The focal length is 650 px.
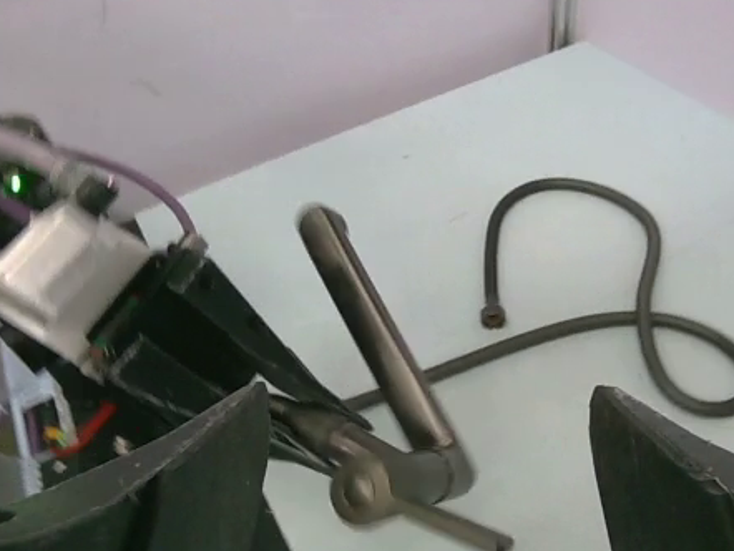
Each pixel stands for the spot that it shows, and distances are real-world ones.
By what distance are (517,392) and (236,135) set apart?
53.6 centimetres

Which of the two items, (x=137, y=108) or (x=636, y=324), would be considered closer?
(x=636, y=324)

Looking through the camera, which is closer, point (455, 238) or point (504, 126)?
point (455, 238)

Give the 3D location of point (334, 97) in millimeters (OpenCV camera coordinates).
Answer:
(-42, -243, 918)

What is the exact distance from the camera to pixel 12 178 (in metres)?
0.32

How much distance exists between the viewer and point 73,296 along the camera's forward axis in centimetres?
28.1

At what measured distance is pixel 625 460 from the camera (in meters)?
0.11

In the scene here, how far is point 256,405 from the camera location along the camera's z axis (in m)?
0.14

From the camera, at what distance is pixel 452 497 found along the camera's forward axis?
299mm

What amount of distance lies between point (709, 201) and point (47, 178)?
2.094ft

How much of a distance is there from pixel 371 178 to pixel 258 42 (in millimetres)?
220

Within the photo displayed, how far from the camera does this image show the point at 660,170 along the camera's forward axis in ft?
2.40

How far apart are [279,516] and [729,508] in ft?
1.55

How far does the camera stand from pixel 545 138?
2.651 ft

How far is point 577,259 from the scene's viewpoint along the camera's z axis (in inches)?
25.59

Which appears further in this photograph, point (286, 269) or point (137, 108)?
point (137, 108)

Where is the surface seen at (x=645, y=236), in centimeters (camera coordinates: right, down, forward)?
(29.1, -4.1, 65.8)

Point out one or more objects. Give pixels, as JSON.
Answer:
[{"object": "faucet", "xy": [387, 346]}]
